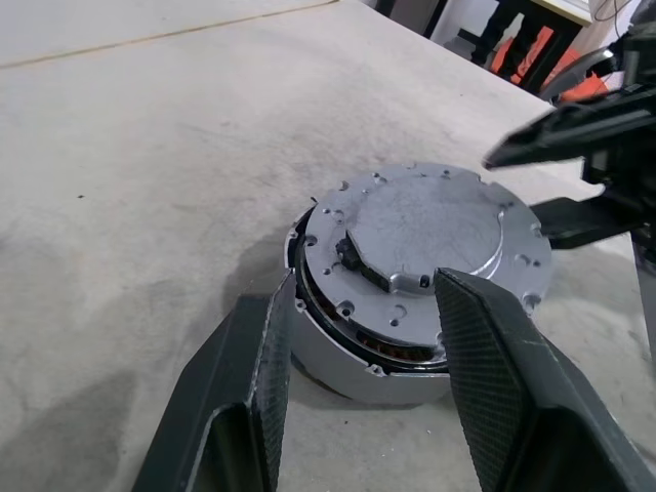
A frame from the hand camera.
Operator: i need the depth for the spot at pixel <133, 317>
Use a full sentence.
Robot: In this image, the depth of the spot at pixel <133, 317> is roughly 13.9 centimeters.
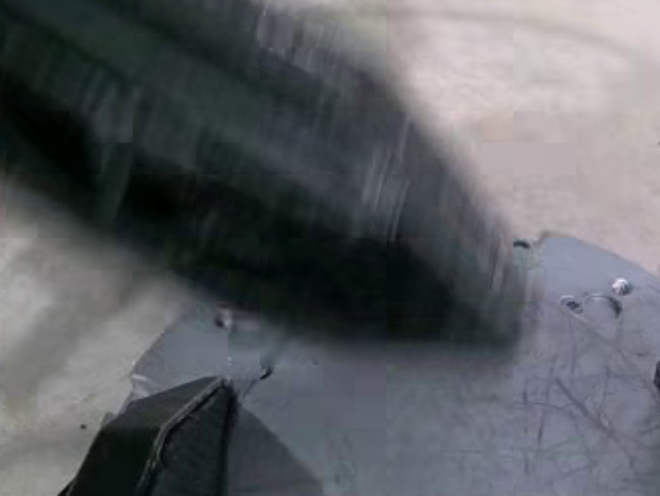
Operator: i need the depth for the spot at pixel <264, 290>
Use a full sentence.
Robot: In this image, the depth of the spot at pixel <264, 290> is roughly 10.0 centimeters.
